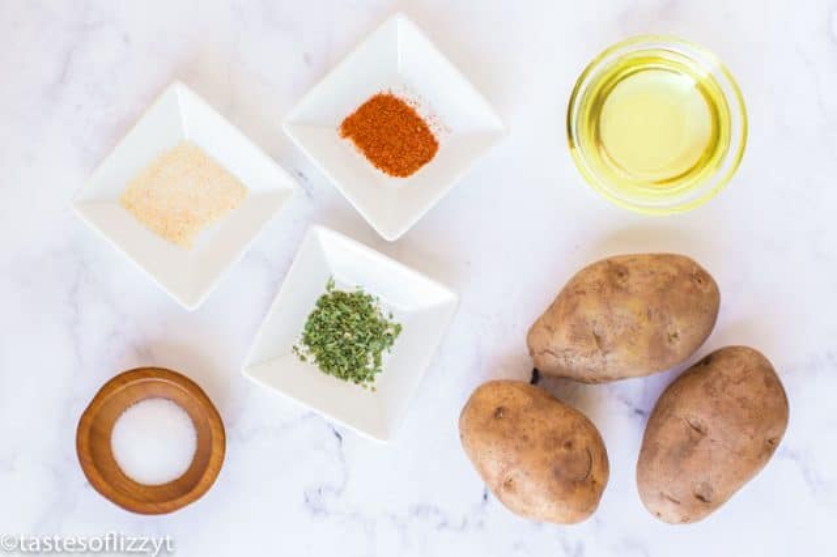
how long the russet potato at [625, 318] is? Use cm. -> 10.1 centimetres.
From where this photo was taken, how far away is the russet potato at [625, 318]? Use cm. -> 59.7 centimetres.
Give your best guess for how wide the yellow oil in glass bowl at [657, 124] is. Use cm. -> 9.7 centimetres.
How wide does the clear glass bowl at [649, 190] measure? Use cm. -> 9.6 centimetres.
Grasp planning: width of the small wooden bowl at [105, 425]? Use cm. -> 7.9 centimetres.
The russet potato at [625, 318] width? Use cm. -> 6.2 centimetres.
